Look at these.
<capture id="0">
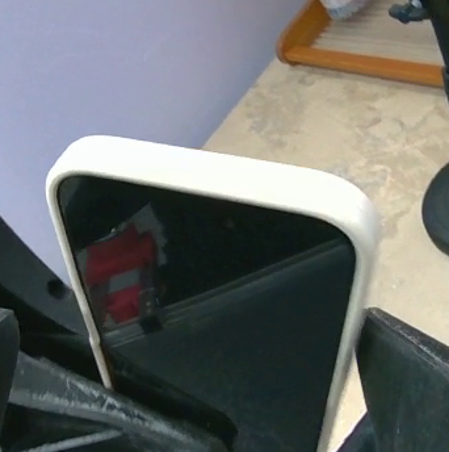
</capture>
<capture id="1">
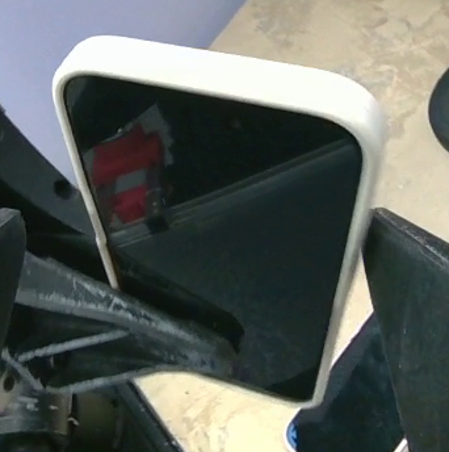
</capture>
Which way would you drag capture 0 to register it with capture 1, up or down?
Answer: up
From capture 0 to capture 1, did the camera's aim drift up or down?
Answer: down
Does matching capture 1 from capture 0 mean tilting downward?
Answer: yes
